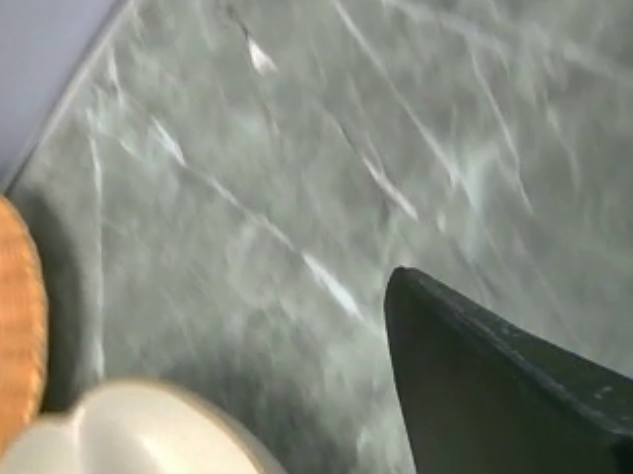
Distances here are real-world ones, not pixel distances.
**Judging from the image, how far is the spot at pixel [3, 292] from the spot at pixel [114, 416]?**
roughly 5.2 inches

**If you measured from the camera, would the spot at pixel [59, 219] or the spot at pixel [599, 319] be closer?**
That's the spot at pixel [599, 319].

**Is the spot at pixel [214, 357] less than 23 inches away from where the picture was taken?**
Yep.

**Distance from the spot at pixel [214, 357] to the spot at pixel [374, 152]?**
Around 4.2 inches, point to point.

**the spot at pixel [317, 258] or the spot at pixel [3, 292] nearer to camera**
The spot at pixel [317, 258] is closest.

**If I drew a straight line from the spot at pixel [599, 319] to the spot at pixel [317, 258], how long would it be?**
Roughly 3.9 inches in a straight line.

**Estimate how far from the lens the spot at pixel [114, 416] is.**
Estimated at 12.1 inches.

